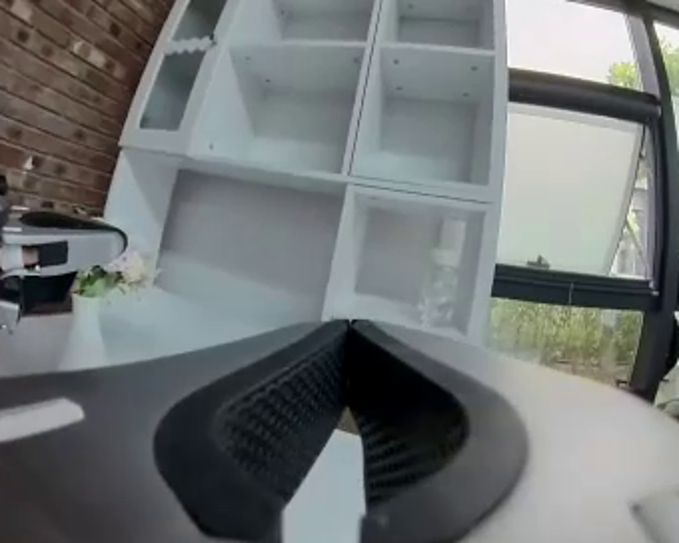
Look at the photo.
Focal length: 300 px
<question>How far does the camera sit from the point at (x=364, y=160), in inches?</question>
<answer>22.5 in.</answer>
<question>How far does the camera sit from the point at (x=310, y=208), in inches?</question>
<answer>34.5 in.</answer>
<question>How far does the camera sit from the point at (x=348, y=188), in inches?</question>
<answer>22.3 in.</answer>
<question>How far does the camera sit from the point at (x=334, y=290), in inches?</question>
<answer>23.0 in.</answer>
